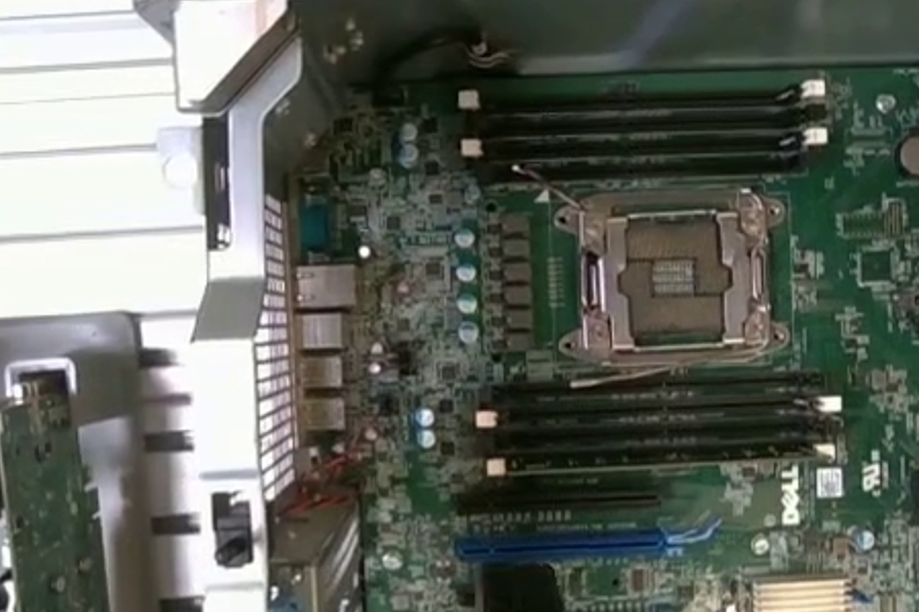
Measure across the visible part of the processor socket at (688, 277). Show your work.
Physical size ≈ 8.1 cm
Edge pixels: (580, 281), (766, 275)
Size in the image = √((766 - 580)² + (281 - 275)²) = 186 px
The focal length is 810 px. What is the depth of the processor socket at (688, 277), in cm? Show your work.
Depth = focal length · physical size / size in the image = 810 · 8.1 / 186 = 35.3 cm
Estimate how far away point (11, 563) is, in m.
0.296
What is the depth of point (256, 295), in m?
0.216
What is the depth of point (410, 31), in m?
0.297
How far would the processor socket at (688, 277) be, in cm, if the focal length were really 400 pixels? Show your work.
Depth = focal length · physical size / size in the image = 400 · 8.1 / 186 = 17.4 cm
